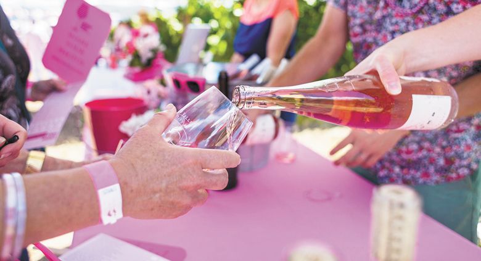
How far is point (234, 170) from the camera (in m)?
1.049
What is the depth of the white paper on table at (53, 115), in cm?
109.4
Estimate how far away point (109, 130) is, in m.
1.188
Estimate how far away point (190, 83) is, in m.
1.235
